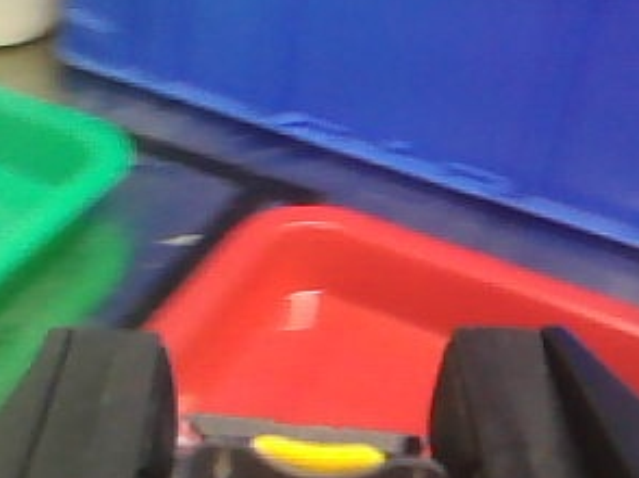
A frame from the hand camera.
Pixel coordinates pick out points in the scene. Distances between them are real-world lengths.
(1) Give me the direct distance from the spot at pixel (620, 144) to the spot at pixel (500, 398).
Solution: ~39.6 cm
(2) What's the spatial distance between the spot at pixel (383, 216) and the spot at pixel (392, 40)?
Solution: ~8.4 cm
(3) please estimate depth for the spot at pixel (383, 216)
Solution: ~50.7 cm
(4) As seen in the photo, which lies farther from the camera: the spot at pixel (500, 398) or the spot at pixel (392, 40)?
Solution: The spot at pixel (392, 40)
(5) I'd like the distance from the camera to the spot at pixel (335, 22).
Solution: ~50.8 cm
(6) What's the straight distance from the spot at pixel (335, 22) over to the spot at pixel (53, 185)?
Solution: ~15.4 cm
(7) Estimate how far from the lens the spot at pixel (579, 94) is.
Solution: ~47.6 cm
